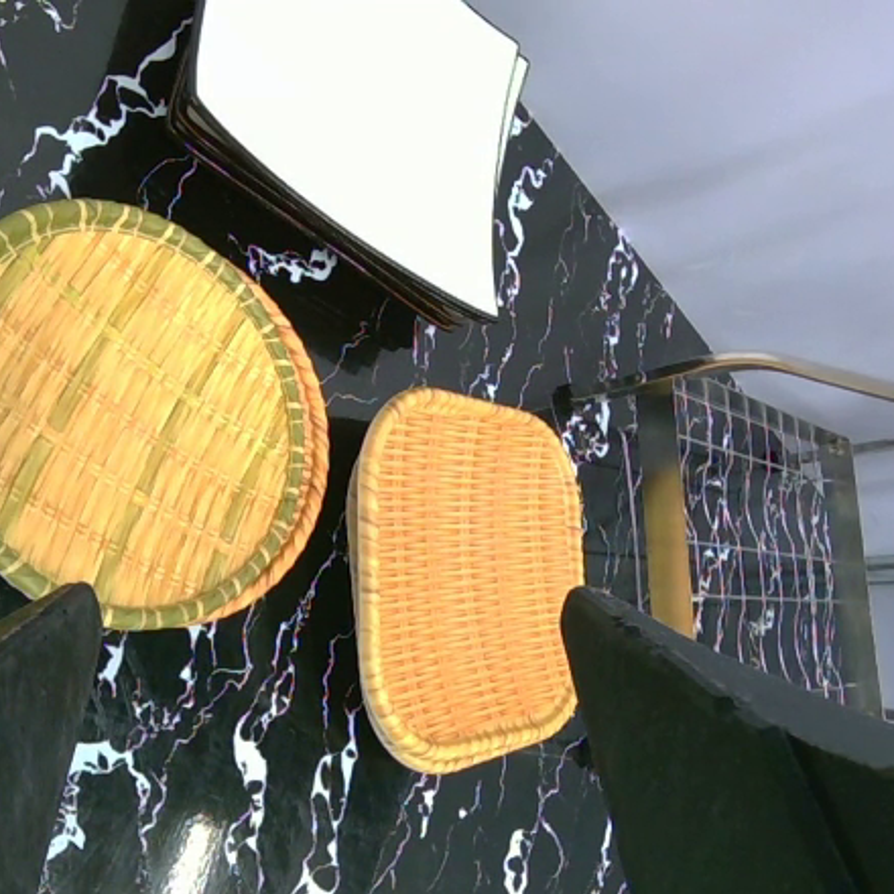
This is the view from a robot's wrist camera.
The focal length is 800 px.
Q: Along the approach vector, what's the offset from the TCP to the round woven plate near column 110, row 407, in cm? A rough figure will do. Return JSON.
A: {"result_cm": 16}
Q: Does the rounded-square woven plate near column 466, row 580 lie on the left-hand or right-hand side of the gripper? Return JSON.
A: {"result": "right"}
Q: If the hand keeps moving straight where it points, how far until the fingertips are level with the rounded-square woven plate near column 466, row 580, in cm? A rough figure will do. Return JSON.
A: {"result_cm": 18}
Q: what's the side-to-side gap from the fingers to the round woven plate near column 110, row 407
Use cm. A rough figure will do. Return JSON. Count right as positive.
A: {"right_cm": -10}
